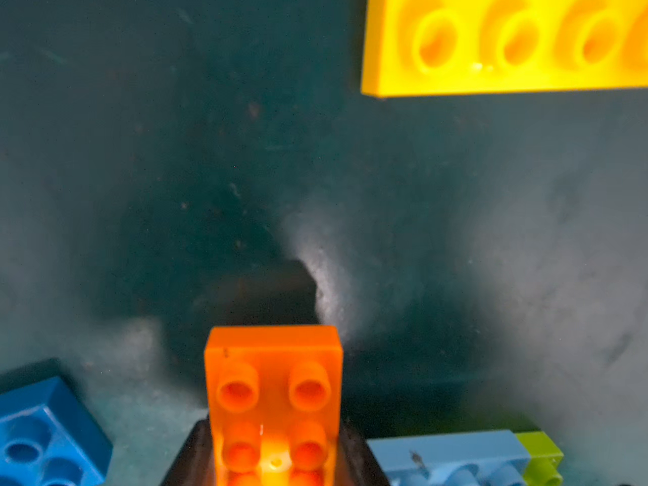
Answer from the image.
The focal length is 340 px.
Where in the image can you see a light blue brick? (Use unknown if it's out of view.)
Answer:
[448, 463]
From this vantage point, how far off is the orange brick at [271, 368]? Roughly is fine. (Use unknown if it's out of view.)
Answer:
I'd estimate 75 millimeters.
